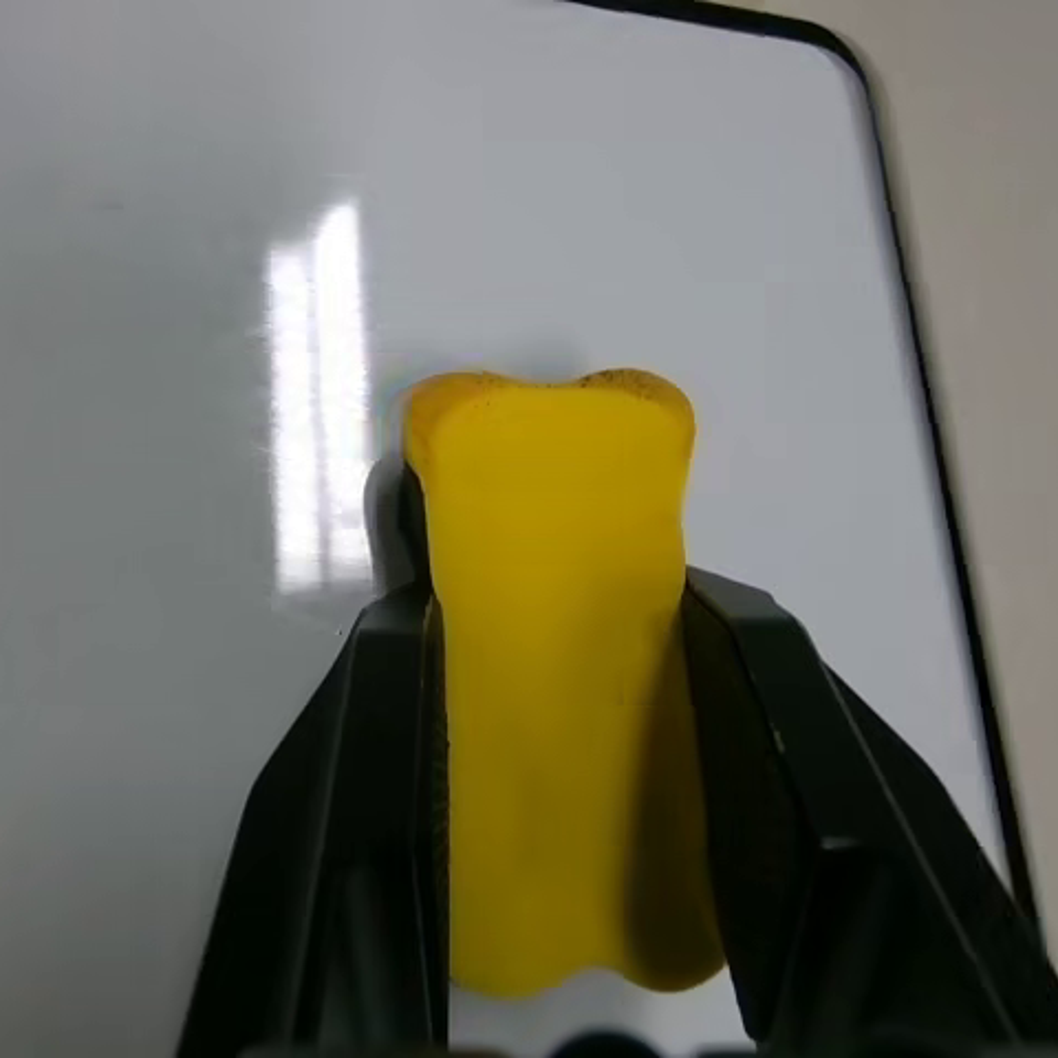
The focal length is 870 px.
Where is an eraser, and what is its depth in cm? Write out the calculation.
Pixel: (554, 660)
Edges: (547, 384), (579, 974)
Size in the image = sqrt((579 - 547)^2 + (974 - 384)^2) = 591 px
True size: about 6.1 cm
Distance = focal length * true size / size in the image = 870 * 6.1 / 591 = 9.0 cm
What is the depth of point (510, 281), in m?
0.130
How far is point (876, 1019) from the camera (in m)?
0.064
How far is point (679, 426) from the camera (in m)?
0.099
